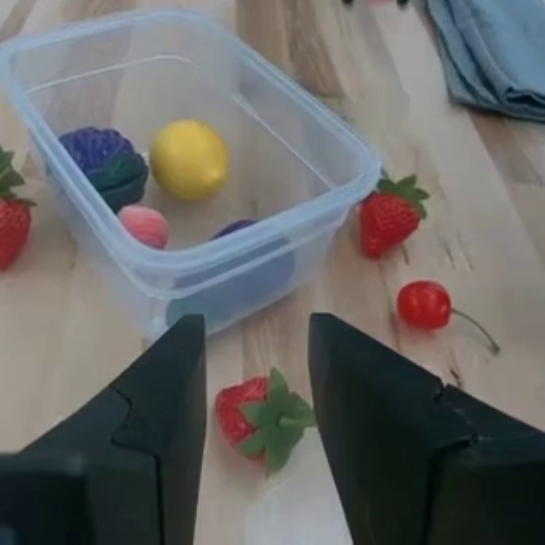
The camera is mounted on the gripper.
Which of the red toy strawberry located at <266, 416> or the red cherry located at <423, 302> could be slid left, as the camera sees it, without getting any closer to the other?
A: the red cherry
B: the red toy strawberry
Answer:
B
Explaining to a person looking back at the camera: is the red toy strawberry located at <266, 416> on their left or right relative to the red cherry located at <423, 302>?
A: left
B: right
Answer:
B
If a loop walks image rows from top to bottom, which of the red cherry located at <423, 302> or the red toy strawberry located at <266, 416> does it hit first?
A: the red toy strawberry
B: the red cherry
Answer:
B
